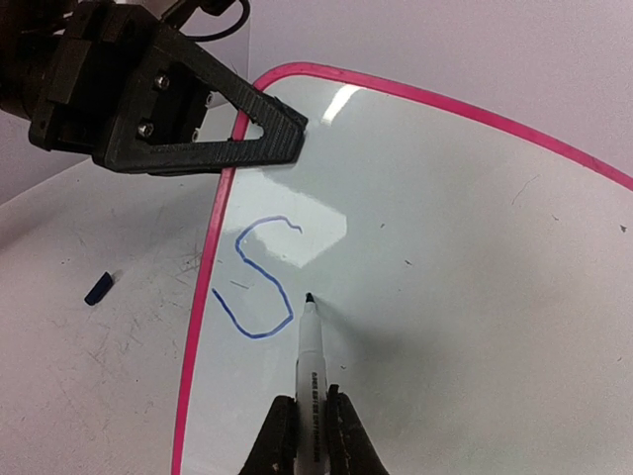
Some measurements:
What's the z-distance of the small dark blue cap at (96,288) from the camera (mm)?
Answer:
That's 323 mm.
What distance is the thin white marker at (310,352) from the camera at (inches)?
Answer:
It's roughly 4.3 in from the lens.
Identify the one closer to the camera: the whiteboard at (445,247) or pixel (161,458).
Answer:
The closer one is the whiteboard at (445,247).
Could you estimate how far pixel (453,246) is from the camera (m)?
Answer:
Somewhere near 0.131 m.
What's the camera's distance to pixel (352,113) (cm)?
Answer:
Depth: 13.1 cm.
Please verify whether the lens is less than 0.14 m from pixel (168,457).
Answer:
no
